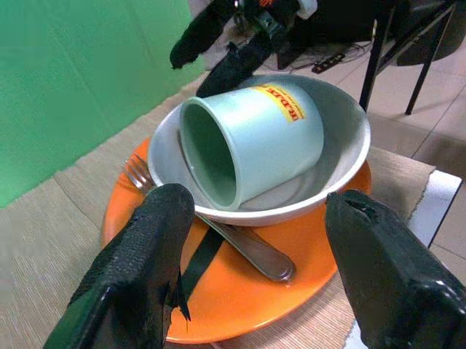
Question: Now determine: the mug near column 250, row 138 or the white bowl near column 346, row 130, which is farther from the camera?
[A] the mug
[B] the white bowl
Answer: B

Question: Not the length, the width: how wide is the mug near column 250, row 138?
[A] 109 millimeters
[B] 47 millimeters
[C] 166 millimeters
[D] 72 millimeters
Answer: D

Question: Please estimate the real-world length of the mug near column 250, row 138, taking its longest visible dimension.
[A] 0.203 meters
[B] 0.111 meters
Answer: B

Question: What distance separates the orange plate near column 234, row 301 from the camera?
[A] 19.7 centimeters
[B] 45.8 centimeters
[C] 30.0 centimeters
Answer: A

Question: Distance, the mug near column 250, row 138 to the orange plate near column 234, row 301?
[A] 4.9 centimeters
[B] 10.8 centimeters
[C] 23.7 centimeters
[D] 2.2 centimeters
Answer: B

